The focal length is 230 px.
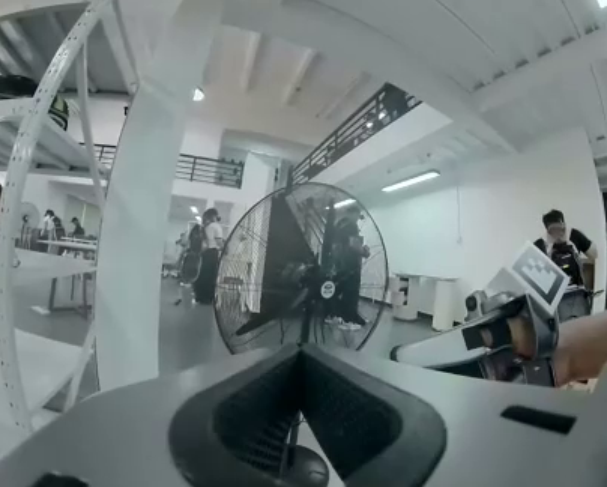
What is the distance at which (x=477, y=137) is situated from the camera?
2.330 meters

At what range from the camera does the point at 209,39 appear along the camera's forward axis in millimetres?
899

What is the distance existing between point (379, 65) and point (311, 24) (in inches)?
23.35

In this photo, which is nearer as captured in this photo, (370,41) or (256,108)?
(370,41)

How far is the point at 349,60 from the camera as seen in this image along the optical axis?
4.591 ft

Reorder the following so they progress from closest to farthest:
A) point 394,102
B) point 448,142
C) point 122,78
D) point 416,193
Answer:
point 122,78 → point 448,142 → point 394,102 → point 416,193

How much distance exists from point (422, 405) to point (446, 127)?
280.2cm

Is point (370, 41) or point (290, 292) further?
point (370, 41)

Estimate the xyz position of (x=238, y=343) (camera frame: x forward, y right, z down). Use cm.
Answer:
(69.8, -21.1, 32.9)

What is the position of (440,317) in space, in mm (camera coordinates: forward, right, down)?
(2732, 1831, 1009)

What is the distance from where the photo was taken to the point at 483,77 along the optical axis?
144.9 cm

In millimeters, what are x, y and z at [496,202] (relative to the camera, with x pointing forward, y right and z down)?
(2417, 2505, -498)

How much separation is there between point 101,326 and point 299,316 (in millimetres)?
790

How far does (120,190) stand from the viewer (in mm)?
728

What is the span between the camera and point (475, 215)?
105.49 inches

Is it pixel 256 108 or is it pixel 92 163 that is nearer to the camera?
pixel 92 163

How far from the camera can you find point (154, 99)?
0.764m

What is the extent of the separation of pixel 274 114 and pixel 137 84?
13.219ft

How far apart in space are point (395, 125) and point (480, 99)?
122.1 cm

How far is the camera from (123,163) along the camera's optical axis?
2.387 feet

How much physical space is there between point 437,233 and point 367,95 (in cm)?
269.8

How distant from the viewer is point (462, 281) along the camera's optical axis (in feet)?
9.127

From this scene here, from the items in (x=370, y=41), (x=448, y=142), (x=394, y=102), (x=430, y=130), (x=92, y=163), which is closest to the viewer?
(x=92, y=163)
